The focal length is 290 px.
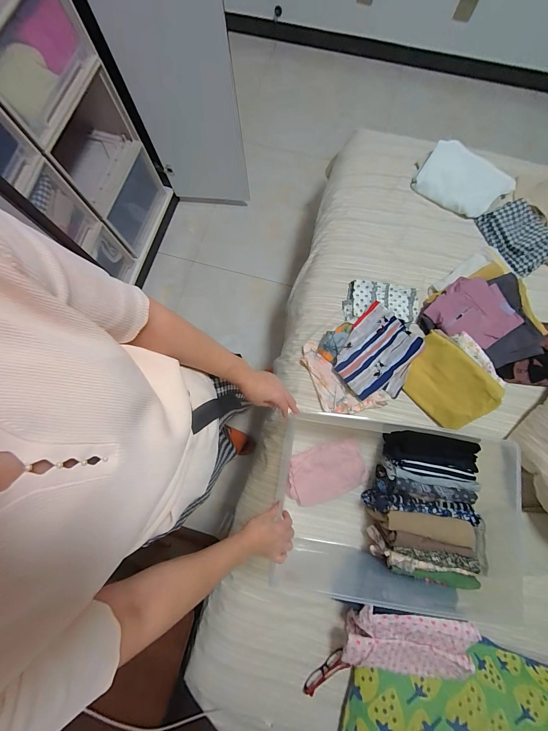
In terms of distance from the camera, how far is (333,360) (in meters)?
0.882

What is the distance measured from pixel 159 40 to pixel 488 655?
2.359m

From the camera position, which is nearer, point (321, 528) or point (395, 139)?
point (321, 528)

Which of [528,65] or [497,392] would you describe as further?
[528,65]

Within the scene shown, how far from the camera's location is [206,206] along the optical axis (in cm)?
148.7

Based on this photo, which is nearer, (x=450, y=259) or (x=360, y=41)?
(x=450, y=259)

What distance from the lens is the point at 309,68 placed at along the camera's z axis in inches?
59.24

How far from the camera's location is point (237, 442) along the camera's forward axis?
126.5cm

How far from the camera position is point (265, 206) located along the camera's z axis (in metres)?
1.506

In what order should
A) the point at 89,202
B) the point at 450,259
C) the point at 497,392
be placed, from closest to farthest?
the point at 497,392 → the point at 450,259 → the point at 89,202

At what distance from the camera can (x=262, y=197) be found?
1.501m

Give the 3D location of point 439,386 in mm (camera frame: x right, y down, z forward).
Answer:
(473, 61, 834)

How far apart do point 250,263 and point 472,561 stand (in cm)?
135.9

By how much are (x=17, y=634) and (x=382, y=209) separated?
1174 millimetres

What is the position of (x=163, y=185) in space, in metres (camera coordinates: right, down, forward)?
(-0.531, -0.865, 1.404)

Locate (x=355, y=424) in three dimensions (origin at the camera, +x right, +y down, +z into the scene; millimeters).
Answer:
(236, 170, 846)

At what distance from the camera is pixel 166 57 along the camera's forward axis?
130.8cm

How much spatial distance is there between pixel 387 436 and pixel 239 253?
109.0 centimetres

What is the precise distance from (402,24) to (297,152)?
2.342ft

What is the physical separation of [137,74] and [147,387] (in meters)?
1.857

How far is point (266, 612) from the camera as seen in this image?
2.559ft

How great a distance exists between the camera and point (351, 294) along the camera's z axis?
0.925 m

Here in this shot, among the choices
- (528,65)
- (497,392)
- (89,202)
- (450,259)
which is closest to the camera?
(497,392)
